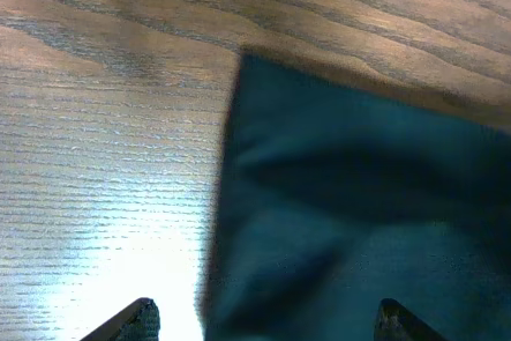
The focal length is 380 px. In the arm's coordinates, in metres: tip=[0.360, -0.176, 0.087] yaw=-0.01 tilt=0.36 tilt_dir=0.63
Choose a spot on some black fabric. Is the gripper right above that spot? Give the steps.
Black fabric: at (390, 202)
Spot straight below the gripper: (202, 209)
Offset right in the picture ~ 0.097 m
Offset up in the picture ~ 0.000 m
Picture right, in the arm's axes = (cos(yaw), sin(yaw)) = (cos(-0.01), sin(-0.01)) = (1.000, -0.010)
Picture up, in the arm's axes = (-sin(yaw), cos(yaw)) = (0.010, 1.000)
Move = offset right * picture right + offset up * picture up = 0.097 * (1.000, -0.010) + 0.000 * (0.010, 1.000) = (0.097, -0.001) m
Target = tip + move = (0.360, -0.176) + (0.097, -0.001) = (0.457, -0.177) m
Distance to move = sqrt(0.097**2 + (-0.001)**2) = 0.097 m
Lined up (within 0.02 m)? 0.097 >= 0.02, so no
